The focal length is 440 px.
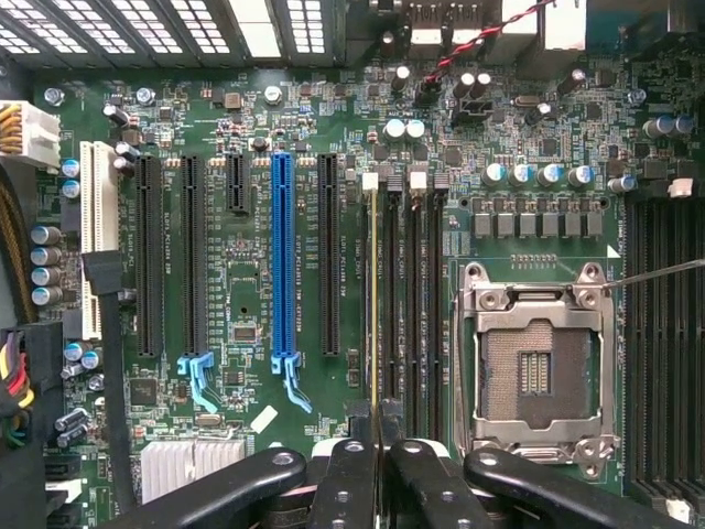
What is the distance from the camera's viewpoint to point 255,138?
197 millimetres

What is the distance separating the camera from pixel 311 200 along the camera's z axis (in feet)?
0.66

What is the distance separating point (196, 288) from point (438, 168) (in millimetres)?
123

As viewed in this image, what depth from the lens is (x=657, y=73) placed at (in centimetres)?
20.3

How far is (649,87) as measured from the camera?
0.20 metres

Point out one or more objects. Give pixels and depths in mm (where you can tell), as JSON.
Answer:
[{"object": "shared motherboard", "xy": [248, 287], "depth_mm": 200}, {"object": "long thin green circuit-board ram", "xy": [375, 287]}]

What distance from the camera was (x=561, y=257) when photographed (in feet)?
0.67

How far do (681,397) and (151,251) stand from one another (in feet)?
0.84

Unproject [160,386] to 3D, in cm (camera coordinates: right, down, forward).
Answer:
(-8.8, 5.4, 20.0)

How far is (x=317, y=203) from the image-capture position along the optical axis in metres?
0.20

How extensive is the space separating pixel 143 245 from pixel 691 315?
0.26 m

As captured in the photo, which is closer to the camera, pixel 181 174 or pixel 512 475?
pixel 512 475

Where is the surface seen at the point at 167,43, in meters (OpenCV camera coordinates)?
(-0.076, -0.093, 0.177)

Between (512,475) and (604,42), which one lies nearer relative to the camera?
(512,475)

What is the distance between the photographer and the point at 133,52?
18.4cm

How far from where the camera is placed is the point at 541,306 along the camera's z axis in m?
0.20

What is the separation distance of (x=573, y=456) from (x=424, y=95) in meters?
0.18
